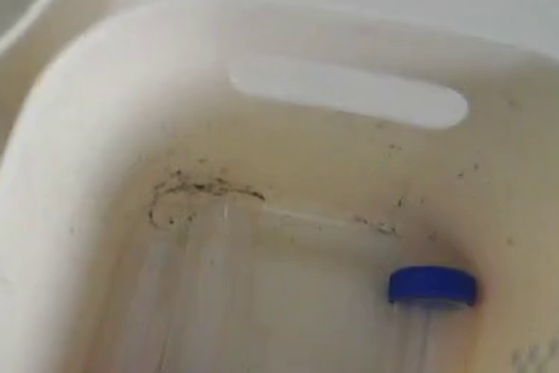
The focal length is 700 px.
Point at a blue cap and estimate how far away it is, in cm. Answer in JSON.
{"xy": [422, 282], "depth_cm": 30.0}
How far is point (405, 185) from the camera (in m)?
0.286
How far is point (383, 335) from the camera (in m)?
0.315
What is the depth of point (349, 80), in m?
0.231
